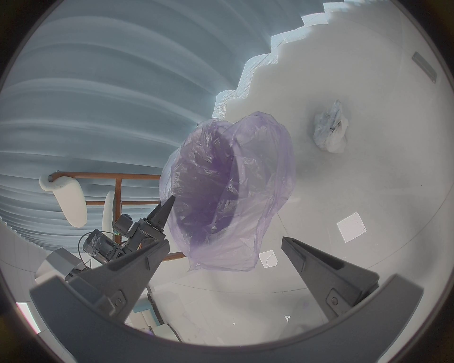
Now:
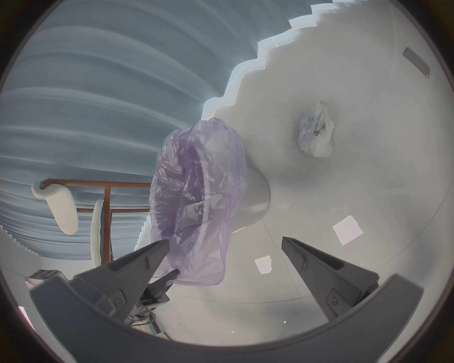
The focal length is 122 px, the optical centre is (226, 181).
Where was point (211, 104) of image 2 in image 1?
[223, 97]
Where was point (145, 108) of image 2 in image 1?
[158, 100]
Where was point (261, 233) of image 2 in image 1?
[274, 224]
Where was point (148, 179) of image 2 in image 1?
[159, 170]
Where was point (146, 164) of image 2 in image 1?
[157, 156]
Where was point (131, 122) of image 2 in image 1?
[143, 114]
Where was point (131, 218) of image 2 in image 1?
[140, 209]
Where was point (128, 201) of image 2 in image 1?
[138, 193]
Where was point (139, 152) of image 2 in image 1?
[150, 144]
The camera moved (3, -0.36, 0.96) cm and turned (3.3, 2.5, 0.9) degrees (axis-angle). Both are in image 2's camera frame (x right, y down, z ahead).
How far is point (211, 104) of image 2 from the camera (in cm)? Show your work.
In image 1: (223, 97)
Lens distortion: too large to triangulate
Depth by eye ~ 54.3 cm
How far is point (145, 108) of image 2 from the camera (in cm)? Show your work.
In image 1: (158, 100)
Lens distortion: too large to triangulate
Depth by eye ~ 35.9 cm
